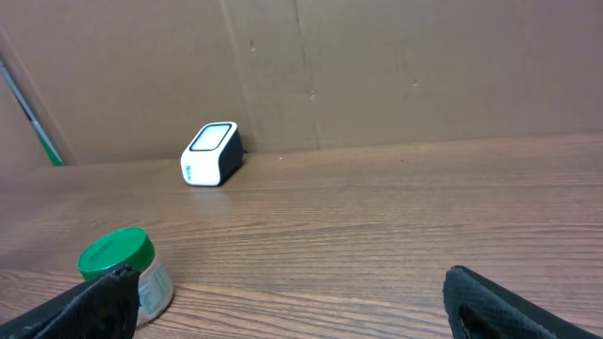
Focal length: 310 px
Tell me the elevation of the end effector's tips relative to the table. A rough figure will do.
roughly 18 centimeters
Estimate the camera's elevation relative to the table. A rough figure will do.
roughly 25 centimeters
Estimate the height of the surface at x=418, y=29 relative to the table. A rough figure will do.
roughly 20 centimeters
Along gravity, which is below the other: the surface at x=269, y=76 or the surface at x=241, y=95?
the surface at x=241, y=95
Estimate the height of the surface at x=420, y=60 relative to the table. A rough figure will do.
roughly 15 centimeters
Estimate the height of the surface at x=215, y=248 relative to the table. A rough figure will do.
roughly 0 centimeters
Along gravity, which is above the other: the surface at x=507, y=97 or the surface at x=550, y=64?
the surface at x=550, y=64
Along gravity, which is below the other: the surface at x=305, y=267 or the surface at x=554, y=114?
the surface at x=305, y=267
